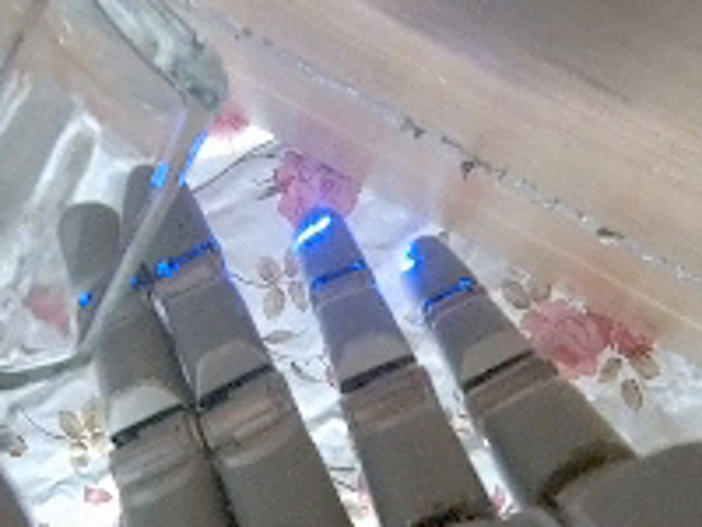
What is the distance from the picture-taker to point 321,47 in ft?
0.88

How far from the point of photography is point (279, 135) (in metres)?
0.53

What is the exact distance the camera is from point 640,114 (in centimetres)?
18.2

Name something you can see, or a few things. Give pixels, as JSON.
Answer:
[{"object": "clear glass salt shaker", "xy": [36, 152]}]

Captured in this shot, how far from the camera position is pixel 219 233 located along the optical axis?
0.56 meters

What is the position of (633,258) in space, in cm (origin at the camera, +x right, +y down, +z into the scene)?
(11.3, 0.0, 32.9)

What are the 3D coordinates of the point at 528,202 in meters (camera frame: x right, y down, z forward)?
(0.071, -0.021, 0.335)

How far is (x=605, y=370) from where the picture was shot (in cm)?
57.7

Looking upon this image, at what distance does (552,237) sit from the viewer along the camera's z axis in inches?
14.75

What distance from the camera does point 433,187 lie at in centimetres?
42.1

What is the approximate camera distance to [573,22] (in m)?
0.16
